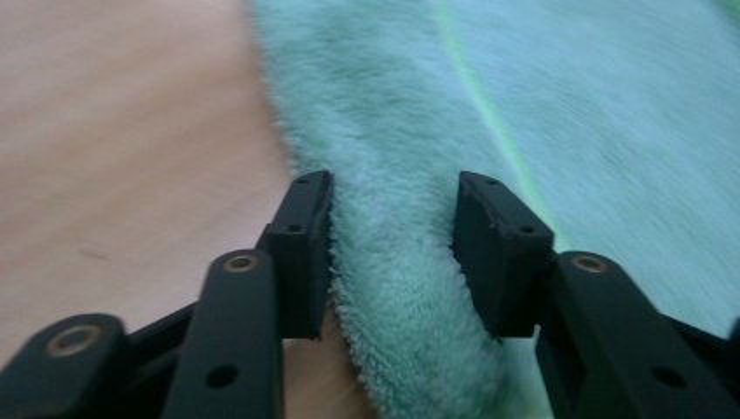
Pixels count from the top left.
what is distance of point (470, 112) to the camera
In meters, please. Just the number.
0.118

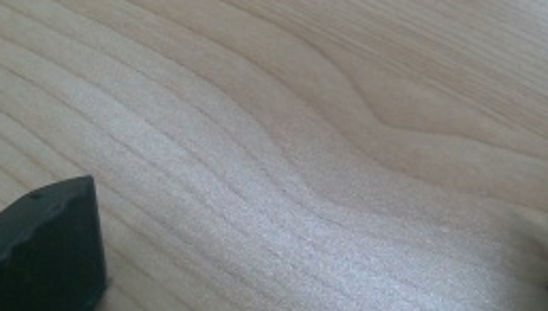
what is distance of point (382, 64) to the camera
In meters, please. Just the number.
0.121

